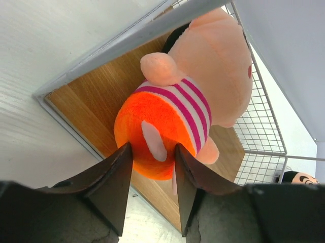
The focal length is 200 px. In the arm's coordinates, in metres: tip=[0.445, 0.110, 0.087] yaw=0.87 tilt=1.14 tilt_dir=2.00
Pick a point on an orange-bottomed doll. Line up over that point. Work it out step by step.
Orange-bottomed doll: at (175, 119)
Going straight down, the gripper lands at: (154, 146)
Gap right in the picture ≈ 0.003 m
Gap up in the picture ≈ 0.020 m
Picture right, in the arm's axes = (cos(yaw), sin(yaw)) = (cos(0.87), sin(0.87)) = (0.645, 0.764)
Picture up, in the arm's axes = (-sin(yaw), cos(yaw)) = (-0.764, 0.645)
Move = gap right × picture right + gap up × picture up = 0.003 × (0.645, 0.764) + 0.020 × (-0.764, 0.645) = (-0.013, 0.015) m
New position = tip + move = (0.445, 0.110) + (-0.013, 0.015) = (0.432, 0.125) m
Distance to move = √((-0.013)² + 0.015²) = 0.01985 m
Lined up already (within 0.02 m)? 0.01985 < 0.02, so yes
